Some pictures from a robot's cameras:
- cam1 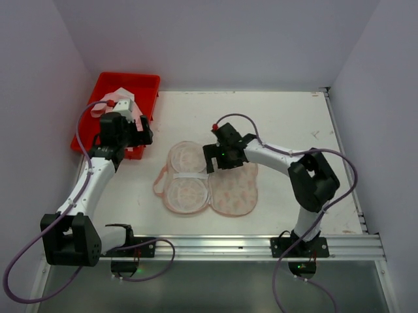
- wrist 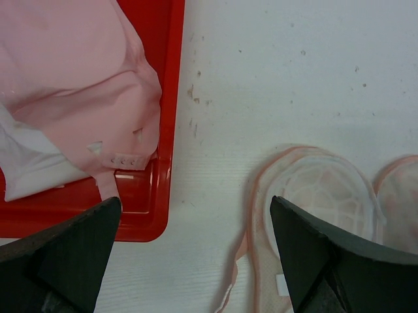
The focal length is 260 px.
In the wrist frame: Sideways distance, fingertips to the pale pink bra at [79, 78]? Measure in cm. 12.4 cm left
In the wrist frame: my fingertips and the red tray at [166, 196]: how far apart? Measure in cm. 9.4 cm
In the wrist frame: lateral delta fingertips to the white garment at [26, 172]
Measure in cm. 18.7 cm left
